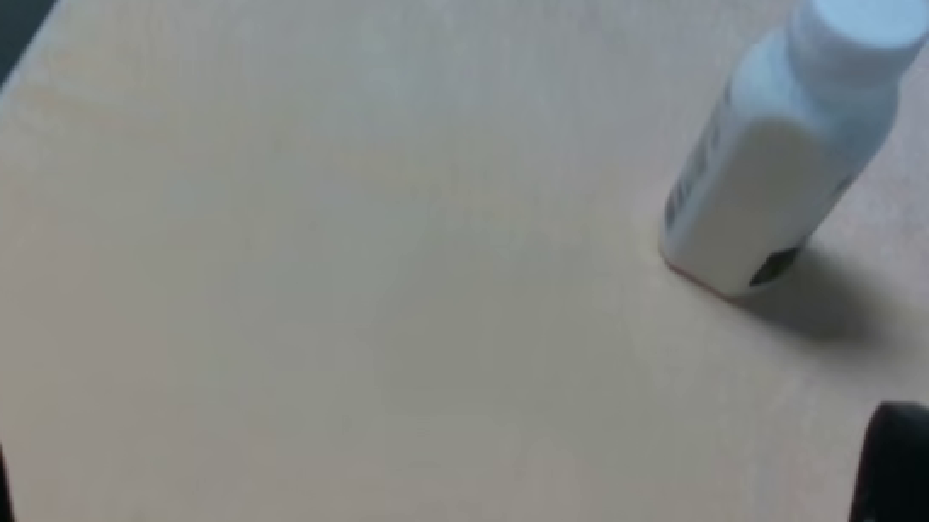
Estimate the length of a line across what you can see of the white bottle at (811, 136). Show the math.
True span: about 5.5 cm
Endpoints: (730, 76), (860, 173)
Span in the image = sqrt((860 - 730)^2 + (173 - 76)^2) = 162 px
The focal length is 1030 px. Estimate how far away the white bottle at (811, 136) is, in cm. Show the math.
Distance = focal length * true span / span in the image = 1030 * 5.5 / 162 = 35.0 cm
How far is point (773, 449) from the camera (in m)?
0.396
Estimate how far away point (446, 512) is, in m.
0.372
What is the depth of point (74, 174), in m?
0.449
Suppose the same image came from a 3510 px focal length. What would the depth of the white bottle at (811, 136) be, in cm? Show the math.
Distance = focal length * true span / span in the image = 3510 * 5.5 / 162 = 119.2 cm
